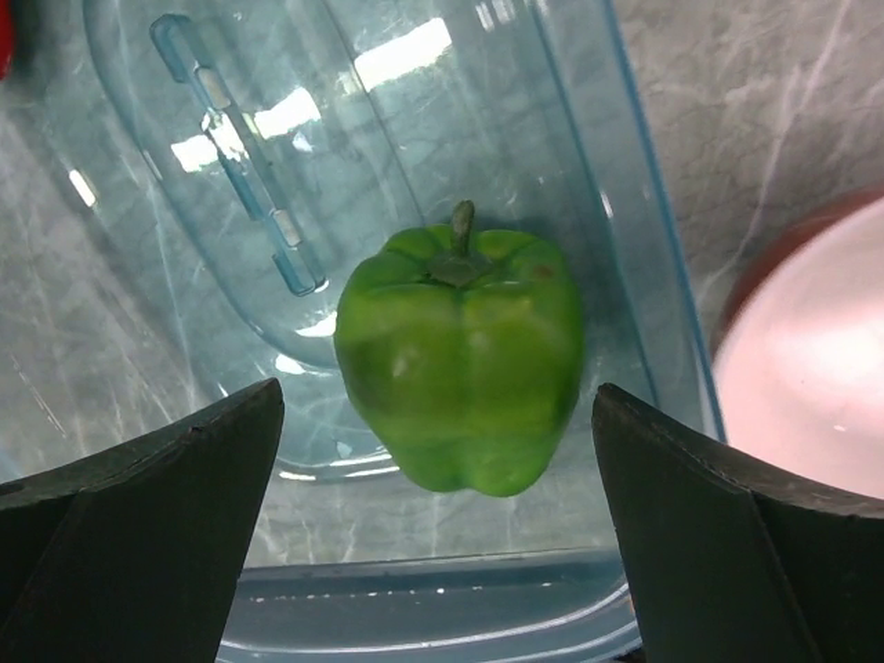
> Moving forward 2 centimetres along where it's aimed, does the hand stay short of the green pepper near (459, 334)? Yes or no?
No
